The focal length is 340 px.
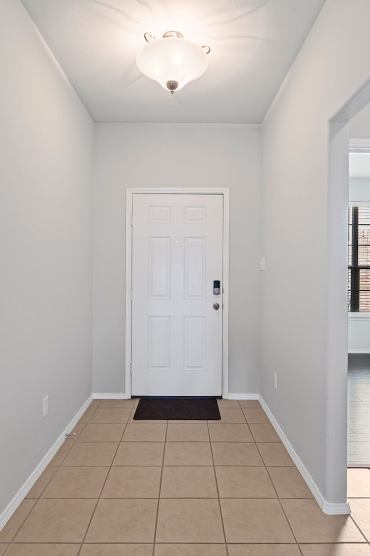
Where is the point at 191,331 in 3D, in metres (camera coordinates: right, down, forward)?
(0.06, 0.51, 3.25)

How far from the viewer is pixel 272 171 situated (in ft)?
9.37

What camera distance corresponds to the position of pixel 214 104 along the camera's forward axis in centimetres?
280

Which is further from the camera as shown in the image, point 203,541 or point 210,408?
point 210,408

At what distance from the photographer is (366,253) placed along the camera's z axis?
531 centimetres

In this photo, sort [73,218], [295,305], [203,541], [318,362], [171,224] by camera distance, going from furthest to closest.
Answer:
[171,224] → [73,218] → [295,305] → [318,362] → [203,541]

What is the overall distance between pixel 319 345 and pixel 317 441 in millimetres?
532

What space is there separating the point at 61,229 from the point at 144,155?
125 cm

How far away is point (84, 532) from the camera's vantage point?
158cm

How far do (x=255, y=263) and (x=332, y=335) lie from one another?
1.56 m

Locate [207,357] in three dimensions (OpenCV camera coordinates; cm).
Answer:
(21, 76, 325)

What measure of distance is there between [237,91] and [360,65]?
1373mm

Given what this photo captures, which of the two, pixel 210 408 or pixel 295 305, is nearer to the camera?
pixel 295 305

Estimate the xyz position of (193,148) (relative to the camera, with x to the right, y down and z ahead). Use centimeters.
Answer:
(8, -121, 320)

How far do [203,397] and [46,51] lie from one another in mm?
2958

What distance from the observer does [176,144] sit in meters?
3.20

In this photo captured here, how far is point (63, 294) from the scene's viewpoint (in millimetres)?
2439

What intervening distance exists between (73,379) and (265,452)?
4.95 ft

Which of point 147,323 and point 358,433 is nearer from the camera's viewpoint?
point 358,433

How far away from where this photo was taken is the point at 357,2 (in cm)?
142

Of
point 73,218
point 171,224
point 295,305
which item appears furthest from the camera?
point 171,224

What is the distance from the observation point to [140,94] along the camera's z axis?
2646 mm

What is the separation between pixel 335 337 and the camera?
5.72ft
